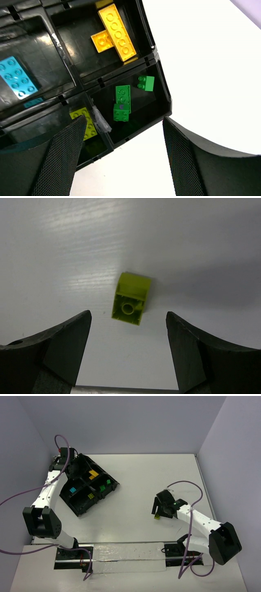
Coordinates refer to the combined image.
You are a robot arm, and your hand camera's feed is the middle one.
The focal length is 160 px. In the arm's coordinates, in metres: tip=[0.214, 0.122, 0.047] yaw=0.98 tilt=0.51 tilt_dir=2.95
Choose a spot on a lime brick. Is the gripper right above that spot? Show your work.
Lime brick: pixel (131, 299)
Where the gripper would land: (132, 306)
Error right in the picture ≈ -0.001 m
Error up in the picture ≈ 0.007 m
Picture right, in the arm's axes = (cos(yaw), sin(yaw)) = (cos(0.98), sin(0.98)) = (0.557, 0.830)
Picture up, in the arm's axes = (-sin(yaw), cos(yaw)) = (-0.830, 0.557)
Move = error right × picture right + error up × picture up = -0.001 × (0.557, 0.830) + 0.007 × (-0.830, 0.557) = (-0.006, 0.003) m
Goal = tip + move = (0.214, 0.122) + (-0.006, 0.003) = (0.208, 0.125) m
Distance to move = √((-0.006)² + 0.003²) = 0.007 m
Lined up (within 0.02 m)? 0.007 < 0.02, so yes
